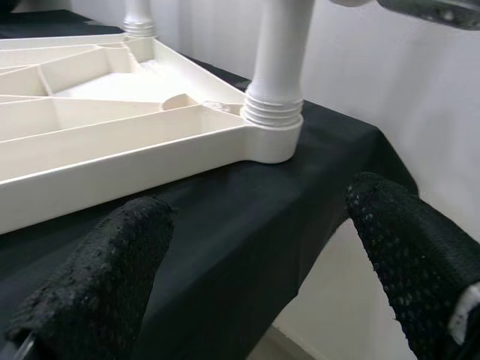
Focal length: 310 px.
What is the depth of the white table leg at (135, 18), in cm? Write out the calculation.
Physical size ~ 4.4 cm
Edges: (124, 18), (151, 18)
Apparent size = 151 - 124 = 27 px
Distance from the camera = focal length * physical size / apparent size = 310 * 4.4 / 27 = 50.5 cm
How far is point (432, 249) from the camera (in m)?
0.065
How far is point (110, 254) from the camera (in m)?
0.064
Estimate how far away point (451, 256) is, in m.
0.061
